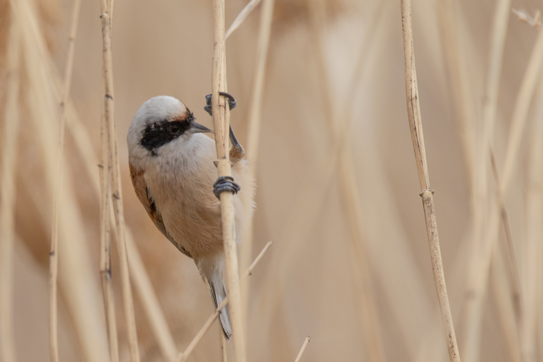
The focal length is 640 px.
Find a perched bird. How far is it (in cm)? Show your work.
Location: (185, 184)
Opposite edges: (155, 97), (231, 332)
Apparent size = sqrt((231 - 155)^2 + (332 - 97)^2) = 247 px
Real size: about 9.8 cm
Distance from the camera = focal length * real size / apparent size = 640 * 9.8 / 247 = 25.4 cm
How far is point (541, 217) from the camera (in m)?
0.245
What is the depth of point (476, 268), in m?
0.227
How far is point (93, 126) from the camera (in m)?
0.334
